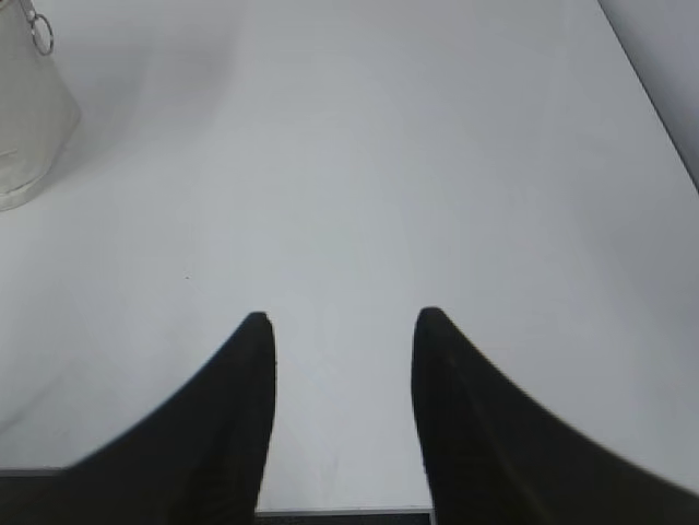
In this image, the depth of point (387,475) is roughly thirty-two centimetres.
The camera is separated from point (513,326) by thirty-five centimetres.
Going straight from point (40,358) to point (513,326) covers thirty-two centimetres.
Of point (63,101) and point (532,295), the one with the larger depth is point (63,101).
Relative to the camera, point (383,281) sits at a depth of thirty-eight centimetres.
